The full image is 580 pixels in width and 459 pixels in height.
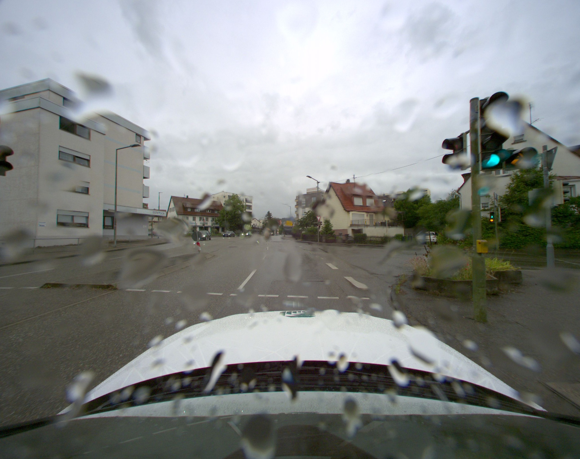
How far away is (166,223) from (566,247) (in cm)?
8611

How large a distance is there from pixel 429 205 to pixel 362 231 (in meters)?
10.5

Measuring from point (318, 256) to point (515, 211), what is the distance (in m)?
16.5

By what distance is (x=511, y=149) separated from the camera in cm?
323

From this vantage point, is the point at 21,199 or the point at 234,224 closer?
the point at 21,199

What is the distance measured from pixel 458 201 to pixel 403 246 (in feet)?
36.8

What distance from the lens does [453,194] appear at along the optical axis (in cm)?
2717

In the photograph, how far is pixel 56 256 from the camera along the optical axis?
12256 millimetres

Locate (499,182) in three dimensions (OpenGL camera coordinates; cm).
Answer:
(1848, 405, -1951)

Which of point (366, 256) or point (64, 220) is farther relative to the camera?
point (64, 220)

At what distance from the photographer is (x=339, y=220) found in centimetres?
3236

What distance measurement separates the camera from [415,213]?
35.6 meters

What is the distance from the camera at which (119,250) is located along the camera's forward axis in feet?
54.6

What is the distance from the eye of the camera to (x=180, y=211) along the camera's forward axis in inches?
2711

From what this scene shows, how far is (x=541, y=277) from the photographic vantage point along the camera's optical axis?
6.03m

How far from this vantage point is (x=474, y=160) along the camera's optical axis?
3462 mm

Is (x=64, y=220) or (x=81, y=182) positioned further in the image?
(x=81, y=182)

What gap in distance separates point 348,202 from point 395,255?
64.2 ft

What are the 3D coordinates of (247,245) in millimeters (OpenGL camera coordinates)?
(-4562, -1710, -21209)

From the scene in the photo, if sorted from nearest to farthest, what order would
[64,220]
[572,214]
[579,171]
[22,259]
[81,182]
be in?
1. [22,259]
2. [572,214]
3. [579,171]
4. [64,220]
5. [81,182]

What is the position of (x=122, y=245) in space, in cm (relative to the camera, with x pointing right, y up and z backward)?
(-1572, -158, -1986)

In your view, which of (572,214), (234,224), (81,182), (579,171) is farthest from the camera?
(234,224)

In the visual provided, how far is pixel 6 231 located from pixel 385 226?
39.0 metres
